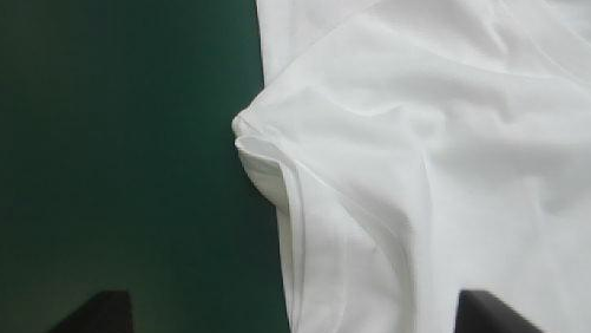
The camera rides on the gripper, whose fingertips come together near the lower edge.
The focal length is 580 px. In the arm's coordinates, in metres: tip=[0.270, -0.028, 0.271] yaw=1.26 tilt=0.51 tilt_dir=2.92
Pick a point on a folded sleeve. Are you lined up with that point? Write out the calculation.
Folded sleeve: pixel (330, 278)
Spot straight below the gripper: (315, 290)
Error right in the picture ≈ 0.007 m
Error up in the picture ≈ 0.007 m
Picture right, in the arm's axes = (cos(yaw), sin(yaw)) = (cos(1.26), sin(1.26)) = (0.306, 0.952)
Picture up, in the arm's axes = (-sin(yaw), cos(yaw)) = (-0.952, 0.306)
Move = error right × picture right + error up × picture up = 0.007 × (0.306, 0.952) + 0.007 × (-0.952, 0.306) = (-0.005, 0.009) m
Goal = tip + move = (0.270, -0.028) + (-0.005, 0.009) = (0.265, -0.019) m
Distance to move = √((-0.005)² + 0.009²) = 0.010 m
Lined up (within 0.02 m)? 0.010 < 0.02, so yes
